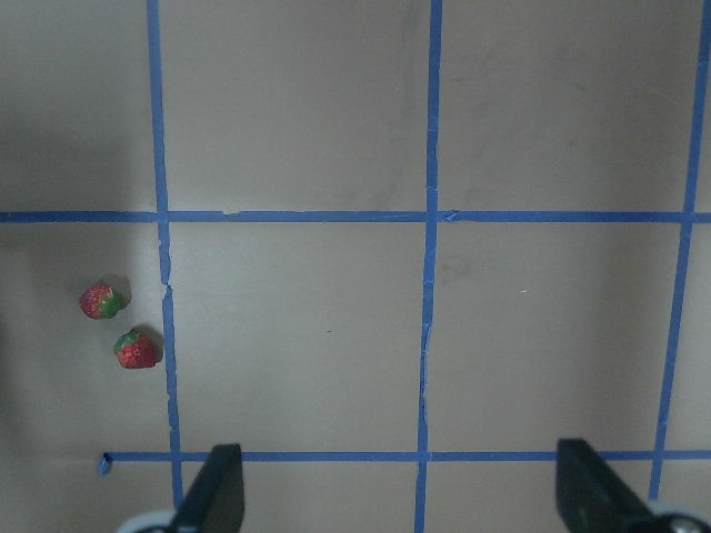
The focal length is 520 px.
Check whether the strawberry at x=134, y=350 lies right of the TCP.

Nope.

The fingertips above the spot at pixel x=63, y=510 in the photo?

Yep.

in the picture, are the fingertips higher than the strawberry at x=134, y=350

Nope.

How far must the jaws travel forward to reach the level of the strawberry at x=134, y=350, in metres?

0.295

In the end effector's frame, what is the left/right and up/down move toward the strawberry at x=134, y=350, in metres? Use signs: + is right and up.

(-0.214, -0.046)

